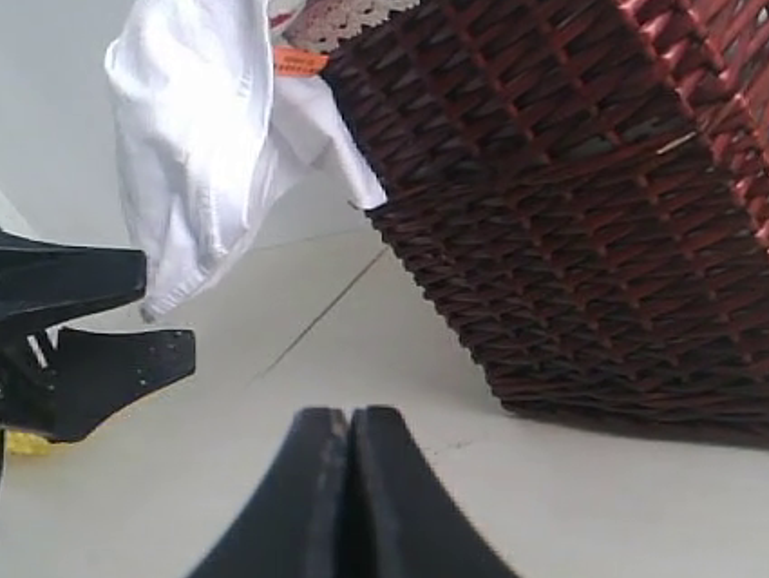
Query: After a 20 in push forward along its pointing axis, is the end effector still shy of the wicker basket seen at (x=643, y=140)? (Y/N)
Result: N
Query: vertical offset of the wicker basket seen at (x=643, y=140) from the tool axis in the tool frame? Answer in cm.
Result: down by 3.9 cm
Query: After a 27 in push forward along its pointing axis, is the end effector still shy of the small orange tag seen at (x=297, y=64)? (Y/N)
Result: N
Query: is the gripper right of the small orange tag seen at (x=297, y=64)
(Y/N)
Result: Y
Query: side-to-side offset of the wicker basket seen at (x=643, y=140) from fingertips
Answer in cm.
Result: right by 14.5 cm
